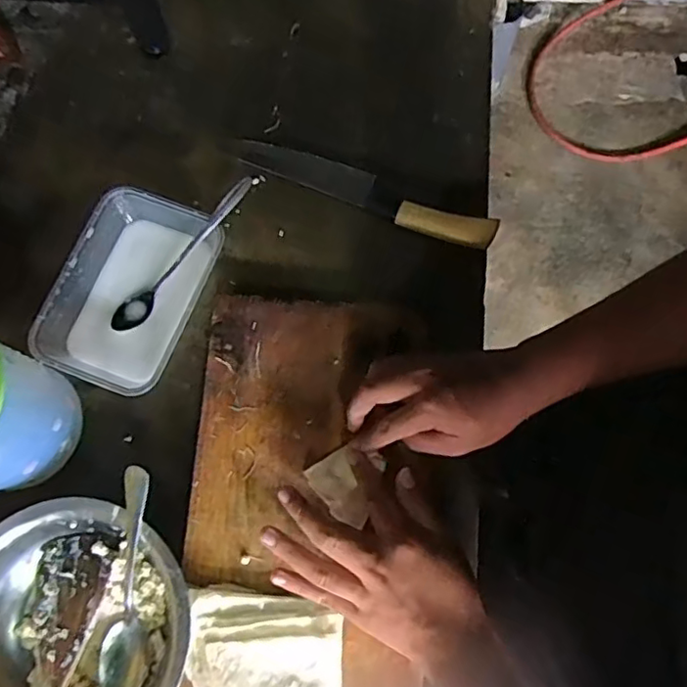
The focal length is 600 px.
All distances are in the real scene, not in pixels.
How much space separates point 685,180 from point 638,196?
121mm

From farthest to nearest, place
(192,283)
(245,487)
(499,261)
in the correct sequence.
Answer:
1. (499,261)
2. (192,283)
3. (245,487)

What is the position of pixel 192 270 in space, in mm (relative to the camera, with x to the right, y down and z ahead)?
(-138, -66, 543)

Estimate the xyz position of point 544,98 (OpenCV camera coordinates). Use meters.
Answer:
(0.515, -0.627, 1.525)

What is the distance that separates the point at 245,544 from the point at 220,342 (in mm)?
169

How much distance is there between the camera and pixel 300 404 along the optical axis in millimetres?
506

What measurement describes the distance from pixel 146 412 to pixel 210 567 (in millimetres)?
145

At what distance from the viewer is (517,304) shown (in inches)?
54.49

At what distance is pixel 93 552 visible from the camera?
469mm

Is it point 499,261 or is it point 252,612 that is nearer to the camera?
point 252,612

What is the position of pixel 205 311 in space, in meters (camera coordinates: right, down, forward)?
(-0.127, -0.029, 0.545)

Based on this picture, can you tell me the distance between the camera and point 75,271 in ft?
1.713

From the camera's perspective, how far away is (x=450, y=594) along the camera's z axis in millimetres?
412

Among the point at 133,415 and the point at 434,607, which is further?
the point at 133,415

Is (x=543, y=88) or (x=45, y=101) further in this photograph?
(x=543, y=88)

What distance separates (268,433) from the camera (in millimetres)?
499

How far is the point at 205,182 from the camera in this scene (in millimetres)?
582

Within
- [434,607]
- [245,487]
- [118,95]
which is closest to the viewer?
[434,607]

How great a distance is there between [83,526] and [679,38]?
1823 mm

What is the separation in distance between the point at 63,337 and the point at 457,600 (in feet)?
1.249

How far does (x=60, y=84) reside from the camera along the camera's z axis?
599mm

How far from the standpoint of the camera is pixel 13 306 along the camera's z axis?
561mm

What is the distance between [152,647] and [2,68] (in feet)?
1.852
